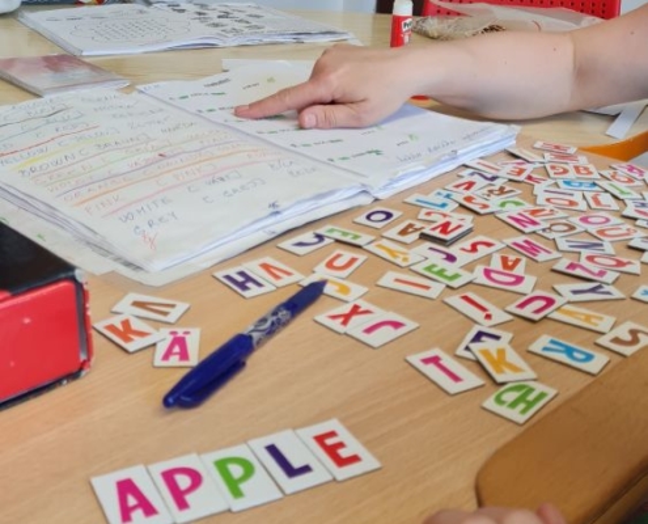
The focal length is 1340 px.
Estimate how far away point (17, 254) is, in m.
0.760
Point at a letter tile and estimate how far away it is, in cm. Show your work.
Location: (289, 461)
Edge pixels: (253, 439), (321, 484)
Apparent size = √((321 − 253)² + (484 − 439)²) = 82 px
True size ≈ 4.3 cm
Distance from the camera = focal length × true size / apparent size = 1340 × 4.3 / 82 = 70.3 cm
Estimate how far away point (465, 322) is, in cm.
85.1
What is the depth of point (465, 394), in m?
0.775
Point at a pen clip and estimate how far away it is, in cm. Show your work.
Location: (208, 387)
Edge pixels: (178, 406), (244, 363)
Apparent size = √((244 − 178)² + (406 − 363)²) = 79 px
True size ≈ 4.4 cm
Distance from the camera = focal length × true size / apparent size = 1340 × 4.4 / 79 = 74.6 cm
